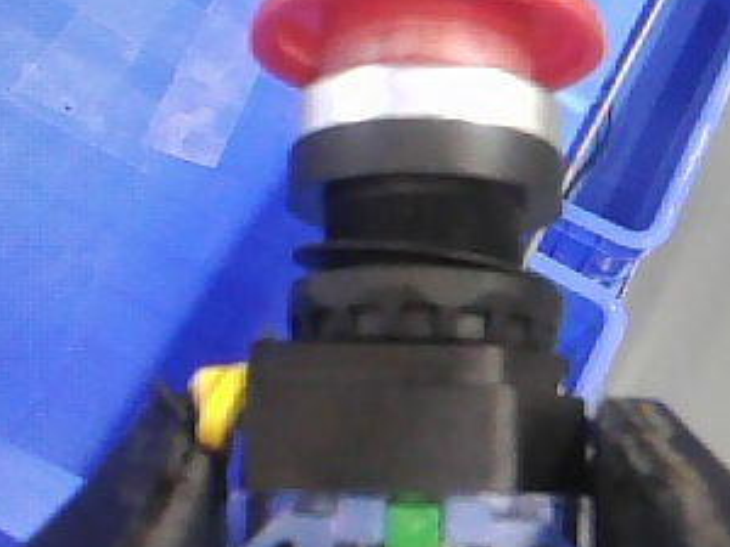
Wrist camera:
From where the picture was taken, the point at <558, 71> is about 12.8 cm away.
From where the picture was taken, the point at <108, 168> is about 45.3 cm away.
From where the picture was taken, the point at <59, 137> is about 45.5 cm away.
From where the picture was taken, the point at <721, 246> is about 143.2 cm away.
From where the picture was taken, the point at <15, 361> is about 41.4 cm away.
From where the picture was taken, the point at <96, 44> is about 47.7 cm away.
